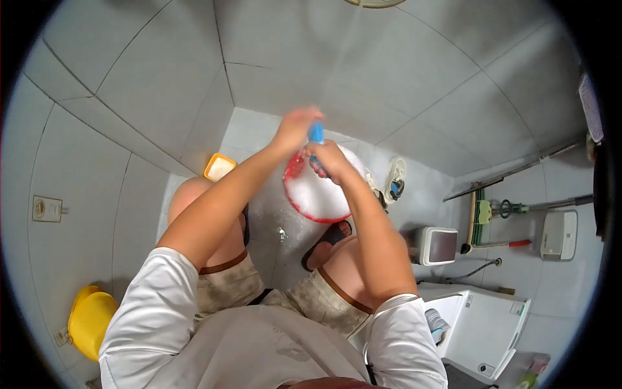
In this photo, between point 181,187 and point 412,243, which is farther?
point 412,243

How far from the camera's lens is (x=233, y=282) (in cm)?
40.7

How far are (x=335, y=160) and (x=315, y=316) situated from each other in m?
0.38

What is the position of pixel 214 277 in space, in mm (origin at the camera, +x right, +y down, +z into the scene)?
(-189, 184, 363)

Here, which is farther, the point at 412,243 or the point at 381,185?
the point at 381,185

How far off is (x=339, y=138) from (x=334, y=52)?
538 mm

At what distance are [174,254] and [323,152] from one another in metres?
0.34

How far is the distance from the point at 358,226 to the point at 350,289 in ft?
0.53

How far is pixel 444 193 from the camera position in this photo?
3.471 feet

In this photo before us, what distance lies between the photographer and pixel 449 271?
36.93 inches

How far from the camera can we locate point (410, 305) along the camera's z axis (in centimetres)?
26.7

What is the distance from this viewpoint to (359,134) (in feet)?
3.31

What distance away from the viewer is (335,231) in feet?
2.82

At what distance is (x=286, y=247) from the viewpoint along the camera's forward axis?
2.888 ft

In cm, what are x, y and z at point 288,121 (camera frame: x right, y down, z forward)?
(-3.2, -14.3, 39.7)

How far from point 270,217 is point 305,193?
21.4 cm

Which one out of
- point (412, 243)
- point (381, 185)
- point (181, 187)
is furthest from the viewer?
point (381, 185)

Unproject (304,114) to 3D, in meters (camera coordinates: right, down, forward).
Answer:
(0.002, -0.166, 0.415)

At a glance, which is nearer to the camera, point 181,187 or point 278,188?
point 181,187

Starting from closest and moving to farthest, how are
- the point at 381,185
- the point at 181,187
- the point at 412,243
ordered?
1. the point at 181,187
2. the point at 412,243
3. the point at 381,185

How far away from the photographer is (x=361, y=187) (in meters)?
0.38

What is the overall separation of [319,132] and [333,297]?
389mm

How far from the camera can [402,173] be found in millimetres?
933
